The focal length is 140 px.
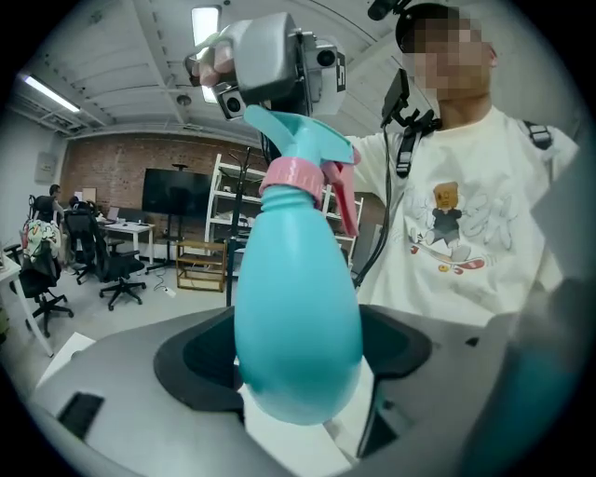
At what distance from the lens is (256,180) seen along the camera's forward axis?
254.6 cm

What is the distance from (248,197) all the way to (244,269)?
86.85 inches

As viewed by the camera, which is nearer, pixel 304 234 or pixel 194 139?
pixel 304 234

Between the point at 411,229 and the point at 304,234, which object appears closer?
the point at 304,234

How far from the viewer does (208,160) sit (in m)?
2.182

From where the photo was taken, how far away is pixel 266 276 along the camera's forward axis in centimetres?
5.6

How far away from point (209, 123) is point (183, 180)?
4.553ft

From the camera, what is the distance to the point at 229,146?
2.282m

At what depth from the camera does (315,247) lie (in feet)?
0.197

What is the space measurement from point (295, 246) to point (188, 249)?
2.701 m

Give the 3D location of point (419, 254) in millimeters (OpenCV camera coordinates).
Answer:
(185, 24, 172)

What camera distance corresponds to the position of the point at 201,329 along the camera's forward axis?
0.141 feet

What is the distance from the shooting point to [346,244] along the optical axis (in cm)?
338.3

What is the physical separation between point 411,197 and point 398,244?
9.7cm

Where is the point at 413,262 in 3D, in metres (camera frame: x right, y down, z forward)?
(0.177, 0.036, 0.175)

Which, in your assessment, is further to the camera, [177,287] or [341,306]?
[177,287]

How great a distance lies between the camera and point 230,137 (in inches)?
85.68

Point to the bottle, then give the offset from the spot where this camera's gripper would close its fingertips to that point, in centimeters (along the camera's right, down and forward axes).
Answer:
[299, 316], offset (-0.7, -2.3, -5.9)

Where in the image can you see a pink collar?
(296, 175)
